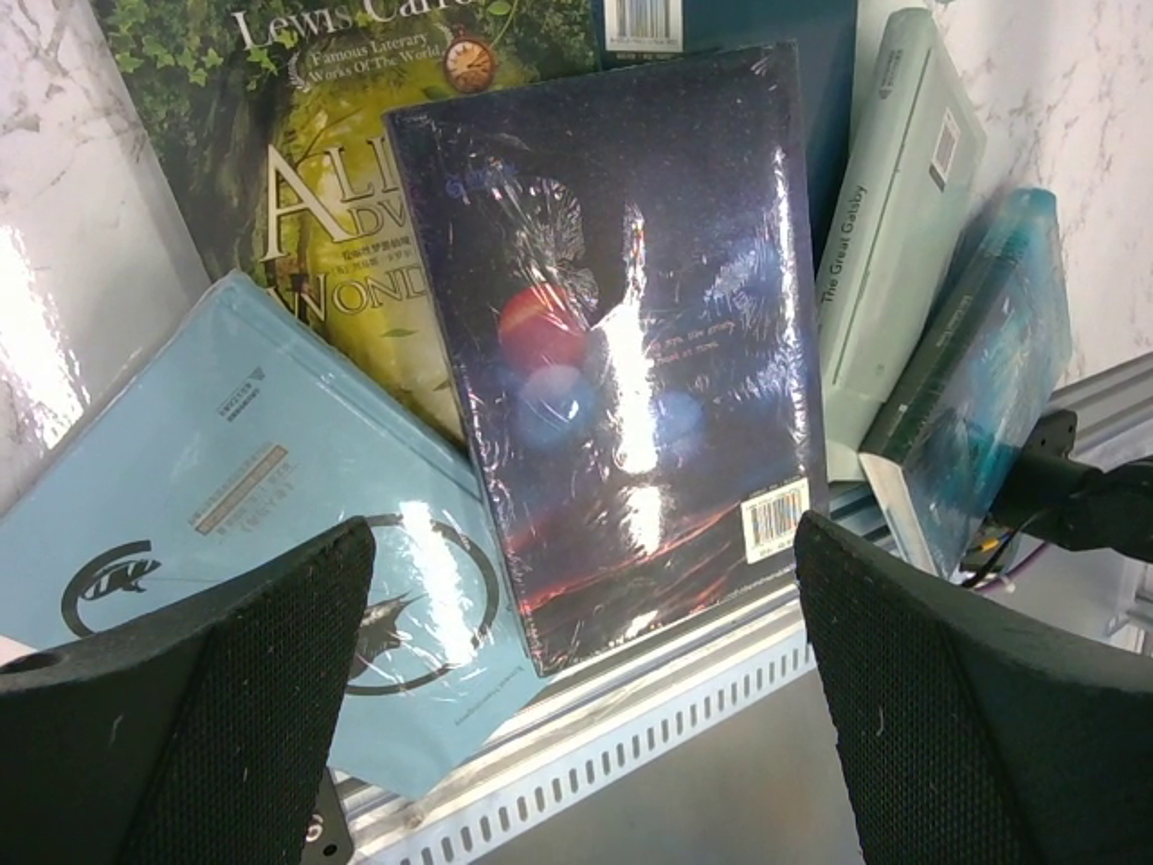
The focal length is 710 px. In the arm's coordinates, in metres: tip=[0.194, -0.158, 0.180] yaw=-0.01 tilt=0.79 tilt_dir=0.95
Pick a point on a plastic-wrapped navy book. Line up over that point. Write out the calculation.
Plastic-wrapped navy book: at (615, 217)
Where the gripper would land: (406, 410)
Gap right in the picture ≈ 0.067 m
Gap up in the picture ≈ 0.067 m
Picture right, in the arm's axes = (cos(yaw), sin(yaw)) = (cos(-0.01), sin(-0.01)) = (1.000, -0.010)
Picture up, in the arm's axes = (-sin(yaw), cos(yaw)) = (0.010, 1.000)
Move = gap right * picture right + gap up * picture up = 0.067 * (1.000, -0.010) + 0.067 * (0.010, 1.000) = (0.068, 0.066) m
Goal = tip + move = (0.194, -0.158) + (0.068, 0.066) = (0.262, -0.092) m
Length of the move = sqrt(0.068^2 + 0.066^2) = 0.095 m
Already lined up (within 0.02 m)? 0.095 >= 0.02, so no
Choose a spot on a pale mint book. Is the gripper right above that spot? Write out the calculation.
Pale mint book: at (249, 440)
Where the gripper would land: (406, 410)
Gap right in the picture ≈ -0.052 m
Gap up in the picture ≈ -0.006 m
Picture right, in the arm's axes = (cos(yaw), sin(yaw)) = (cos(-0.01), sin(-0.01)) = (1.000, -0.010)
Picture up, in the arm's axes = (-sin(yaw), cos(yaw)) = (0.010, 1.000)
Move = gap right * picture right + gap up * picture up = -0.052 * (1.000, -0.010) + (-0.006) * (0.010, 1.000) = (-0.052, -0.005) m
Goal = tip + move = (0.194, -0.158) + (-0.052, -0.005) = (0.142, -0.163) m
Length of the move = sqrt((-0.052)^2 + (-0.005)^2) = 0.052 m
Lined up (within 0.02 m)? 0.052 >= 0.02, so no
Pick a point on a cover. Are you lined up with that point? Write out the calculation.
Cover: at (975, 388)
Where the gripper would land: (406, 410)
Gap right in the picture ≈ 0.337 m
Gap up in the picture ≈ -0.024 m (as if seen from straight overhead; perspective puts the point's pixel above the landing spot)
Picture right, in the arm's axes = (cos(yaw), sin(yaw)) = (cos(-0.01), sin(-0.01)) = (1.000, -0.010)
Picture up, in the arm's axes = (-sin(yaw), cos(yaw)) = (0.010, 1.000)
Move = gap right * picture right + gap up * picture up = 0.337 * (1.000, -0.010) + (-0.024) * (0.010, 1.000) = (0.337, -0.027) m
Goal = tip + move = (0.194, -0.158) + (0.337, -0.027) = (0.531, -0.185) m
Length of the move = sqrt(0.337^2 + (-0.027)^2) = 0.338 m
Lined up (within 0.02 m)? 0.338 >= 0.02, so no
